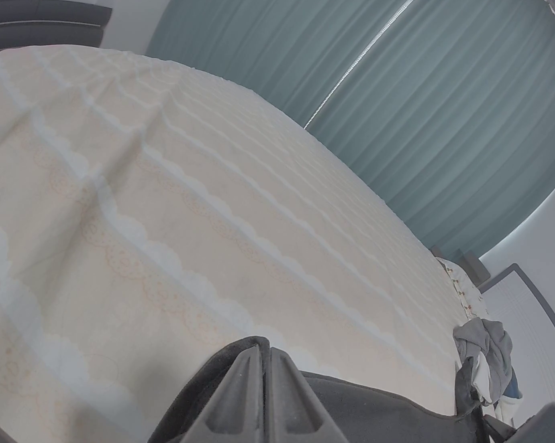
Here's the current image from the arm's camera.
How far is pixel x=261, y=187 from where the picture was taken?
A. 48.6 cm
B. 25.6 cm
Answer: B.
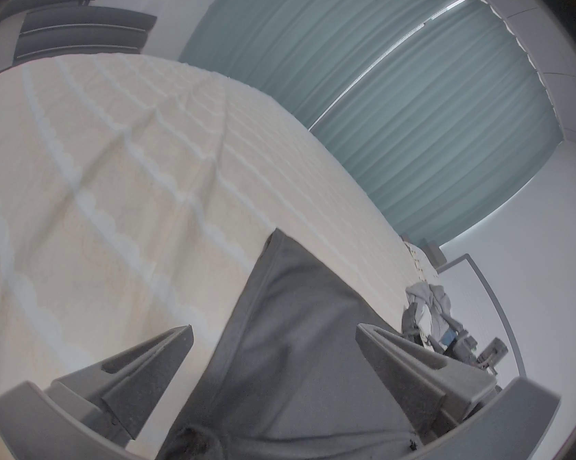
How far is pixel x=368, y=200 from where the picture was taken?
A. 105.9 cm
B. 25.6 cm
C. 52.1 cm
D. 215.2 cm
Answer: A.
